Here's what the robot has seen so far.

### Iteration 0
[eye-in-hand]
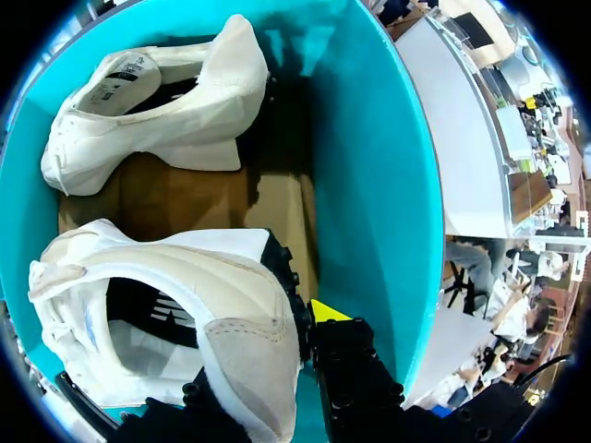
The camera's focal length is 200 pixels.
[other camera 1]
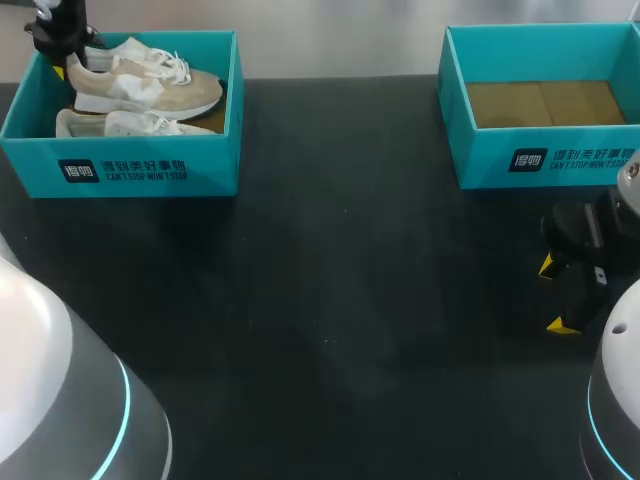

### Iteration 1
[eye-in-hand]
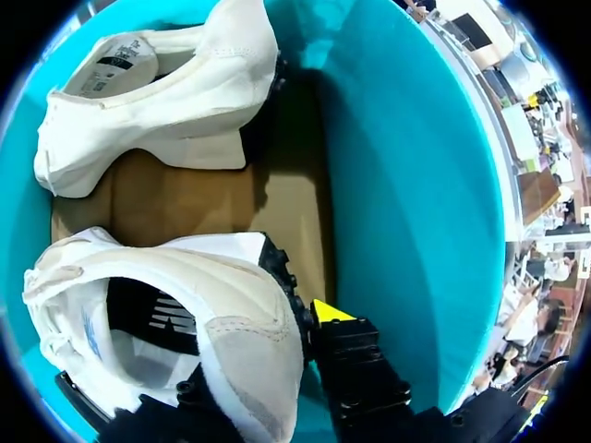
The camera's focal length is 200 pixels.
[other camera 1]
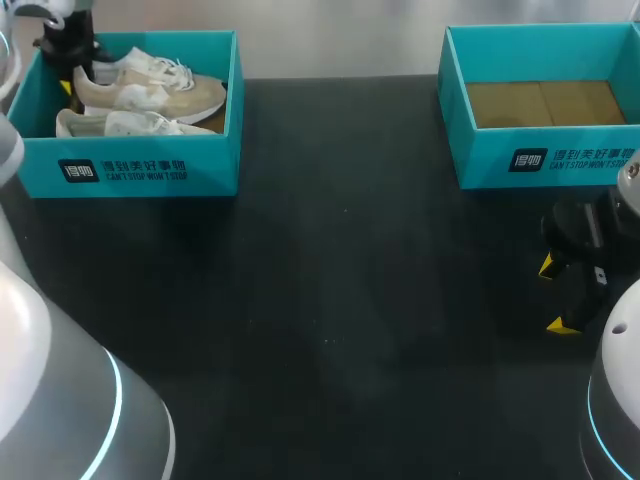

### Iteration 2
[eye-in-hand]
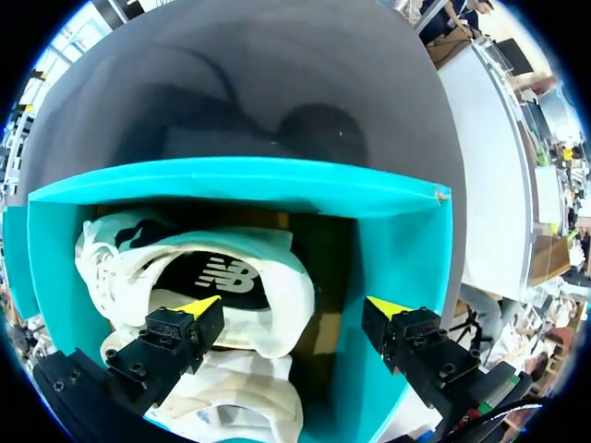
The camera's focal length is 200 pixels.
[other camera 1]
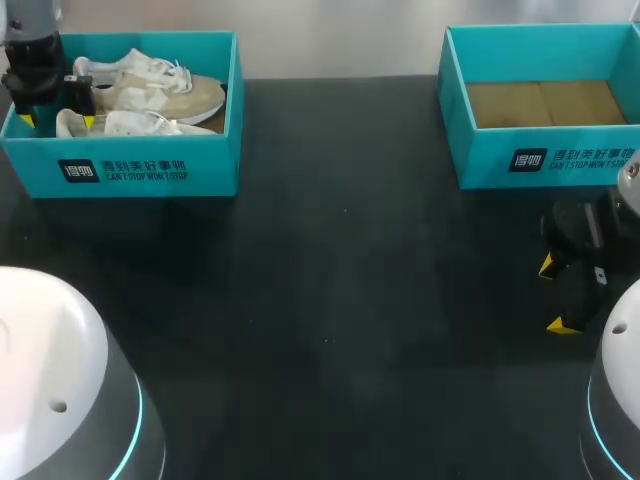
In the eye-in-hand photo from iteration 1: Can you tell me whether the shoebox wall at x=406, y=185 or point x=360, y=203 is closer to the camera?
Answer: the shoebox wall at x=406, y=185
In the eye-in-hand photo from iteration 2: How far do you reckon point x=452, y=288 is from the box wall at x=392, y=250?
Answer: around 24.5 cm
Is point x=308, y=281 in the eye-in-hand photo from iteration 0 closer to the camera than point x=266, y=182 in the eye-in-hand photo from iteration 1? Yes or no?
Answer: no
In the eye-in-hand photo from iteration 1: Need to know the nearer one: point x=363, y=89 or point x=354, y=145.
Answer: point x=363, y=89
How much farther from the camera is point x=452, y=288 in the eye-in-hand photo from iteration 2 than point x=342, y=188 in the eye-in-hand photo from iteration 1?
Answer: 9.2 cm
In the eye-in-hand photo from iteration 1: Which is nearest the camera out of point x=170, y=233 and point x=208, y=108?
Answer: point x=208, y=108
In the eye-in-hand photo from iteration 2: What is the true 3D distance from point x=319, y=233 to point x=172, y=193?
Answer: around 14.7 cm
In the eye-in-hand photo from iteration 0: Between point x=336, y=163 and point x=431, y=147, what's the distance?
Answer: around 8.5 cm
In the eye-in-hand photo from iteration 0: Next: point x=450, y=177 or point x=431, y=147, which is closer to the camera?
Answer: point x=431, y=147
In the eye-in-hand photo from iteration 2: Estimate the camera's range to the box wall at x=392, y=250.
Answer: around 12.6 cm
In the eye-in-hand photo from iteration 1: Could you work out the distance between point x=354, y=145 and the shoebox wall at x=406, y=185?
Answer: around 5.7 cm
